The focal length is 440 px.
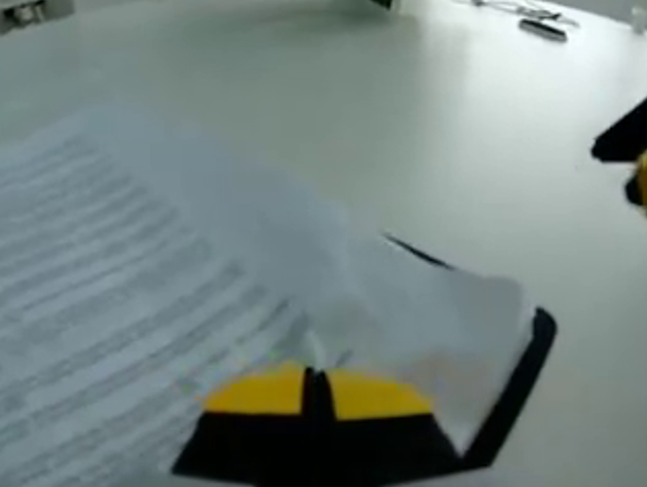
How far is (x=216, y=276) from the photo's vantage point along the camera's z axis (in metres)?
0.16

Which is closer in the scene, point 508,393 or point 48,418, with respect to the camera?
point 48,418

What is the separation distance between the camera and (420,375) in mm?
125

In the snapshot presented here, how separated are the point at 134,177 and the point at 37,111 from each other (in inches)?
7.61

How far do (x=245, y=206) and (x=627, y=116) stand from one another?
15.9 cm

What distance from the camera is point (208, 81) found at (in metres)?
0.36

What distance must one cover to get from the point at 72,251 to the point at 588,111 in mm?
426

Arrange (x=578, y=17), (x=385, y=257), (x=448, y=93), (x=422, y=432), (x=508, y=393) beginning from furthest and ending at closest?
(x=578, y=17)
(x=448, y=93)
(x=385, y=257)
(x=508, y=393)
(x=422, y=432)

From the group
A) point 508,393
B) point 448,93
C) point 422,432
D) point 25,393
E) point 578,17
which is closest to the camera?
point 422,432

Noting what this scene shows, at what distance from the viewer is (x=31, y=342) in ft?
0.41

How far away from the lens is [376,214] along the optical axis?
0.21 metres

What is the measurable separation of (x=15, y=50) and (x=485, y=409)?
30.10 inches

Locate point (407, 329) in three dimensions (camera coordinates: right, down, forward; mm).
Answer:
(27, 29, 138)

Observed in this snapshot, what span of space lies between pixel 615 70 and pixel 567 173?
43.8 cm

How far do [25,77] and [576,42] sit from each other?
914 mm

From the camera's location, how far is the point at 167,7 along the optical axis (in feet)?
2.53

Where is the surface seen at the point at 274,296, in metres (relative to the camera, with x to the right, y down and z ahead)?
(-0.017, 0.019, 0.150)

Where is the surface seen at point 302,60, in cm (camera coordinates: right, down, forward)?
(-2.2, -19.0, 42.2)

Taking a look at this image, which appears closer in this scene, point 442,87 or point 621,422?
point 621,422

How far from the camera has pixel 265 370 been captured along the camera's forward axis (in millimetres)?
126

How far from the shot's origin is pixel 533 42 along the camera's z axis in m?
0.60

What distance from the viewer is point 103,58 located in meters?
0.44

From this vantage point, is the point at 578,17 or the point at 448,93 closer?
the point at 448,93
